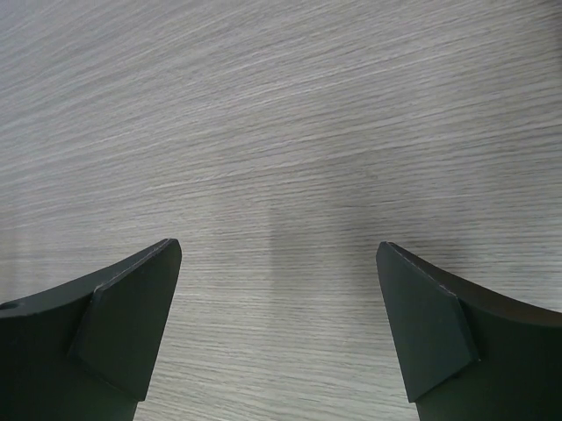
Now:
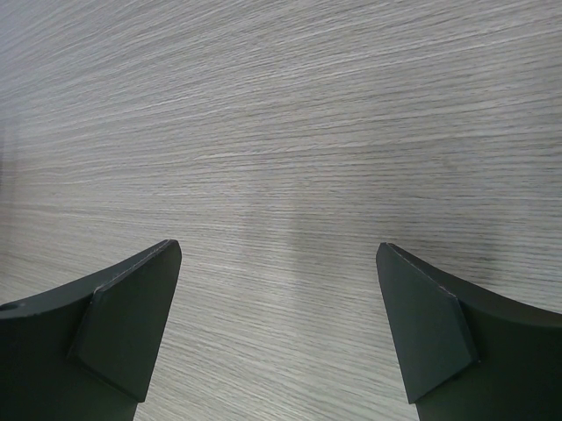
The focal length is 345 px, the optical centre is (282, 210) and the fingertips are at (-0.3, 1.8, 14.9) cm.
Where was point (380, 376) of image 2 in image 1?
[333, 379]
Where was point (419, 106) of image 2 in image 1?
[367, 120]
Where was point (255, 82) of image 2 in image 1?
[222, 104]
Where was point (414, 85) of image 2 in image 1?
[359, 101]
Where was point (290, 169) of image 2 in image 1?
[258, 185]
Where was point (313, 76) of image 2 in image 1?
[273, 97]
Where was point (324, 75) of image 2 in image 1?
[283, 96]
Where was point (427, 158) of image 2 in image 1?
[379, 167]
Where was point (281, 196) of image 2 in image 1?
[250, 210]
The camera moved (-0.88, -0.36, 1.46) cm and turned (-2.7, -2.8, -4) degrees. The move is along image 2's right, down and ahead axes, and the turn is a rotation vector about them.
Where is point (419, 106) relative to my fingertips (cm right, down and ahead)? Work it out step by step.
Same point in image 1: (367, 120)
Lens distortion: small
Corrected for the turn = (367, 120) rotated by (2.7, 2.8, 4) degrees = (393, 108)
Disparity in x = 393 - 419 = -26 px
Pixels from centre = 393 - 282 = 111 px
Depth = (focal length × move right - pixels from centre × move ahead) / disparity = (345 × (-0.88) - 111 × 1.46) / (-26) = (-303.6 - 162.06) / (-26) = -465.66 / (-26) = 17.9 cm
Right of the camera = (x - centre x) × depth / focal length = (419 - 282) × 17.9 / 345 = 7.1 cm
Down from the camera = (y - centre y) × depth / focal length = (106 - 210) × 17.9 / 345 = -5.4 cm
From the fingertips = (right, down, depth) - fingertips = (7.1, -5.4, 17.9) - (-0.3, 1.8, 14.9) = (7.4, -7.2, 3.0) cm
Between the fingers? no
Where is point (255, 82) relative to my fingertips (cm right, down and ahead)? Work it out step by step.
Same point in image 1: (222, 104)
Lens distortion: small, but the parallax is too slight for a reliable depth
Depth by eye ≈ 24.6 cm
Right of the camera = (x - centre x) × depth / focal length = (255 - 282) × 24.6 / 345 = -1.9 cm
Down from the camera = (y - centre y) × depth / focal length = (82 - 210) × 24.6 / 345 = -9.1 cm
From the fingertips = (right, down, depth) - fingertips = (-1.9, -9.1, 24.6) - (-0.3, 1.8, 14.9) = (-1.6, -10.9, 9.7) cm
Between the fingers? no
